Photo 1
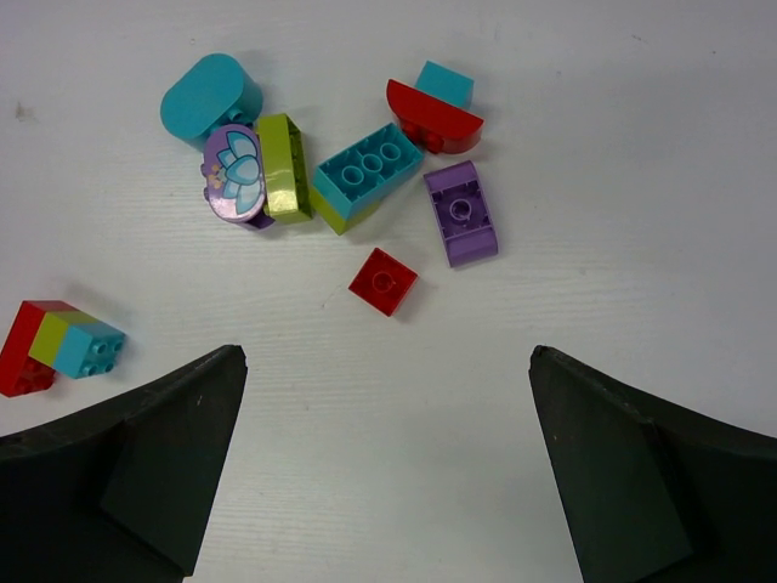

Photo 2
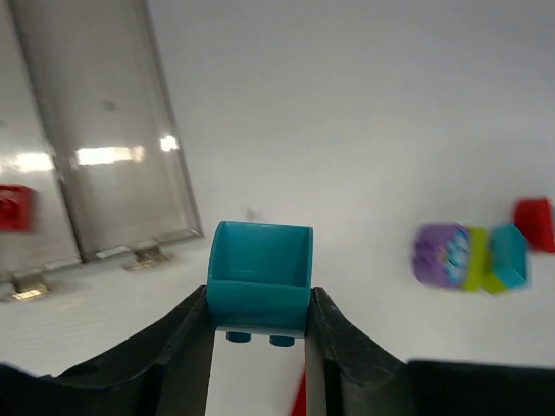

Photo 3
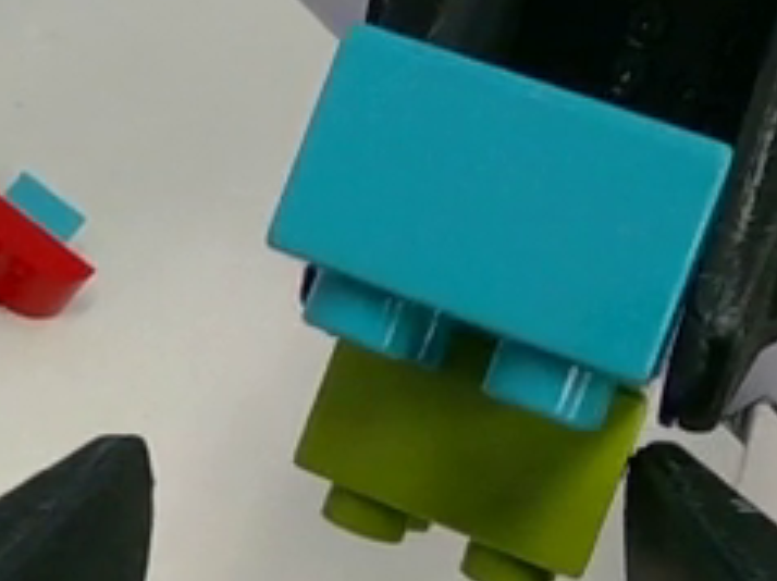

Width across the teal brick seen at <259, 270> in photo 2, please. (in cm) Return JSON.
{"estimate_cm": 4}

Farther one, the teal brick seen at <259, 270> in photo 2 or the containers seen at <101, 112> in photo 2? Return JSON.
{"estimate": "containers"}

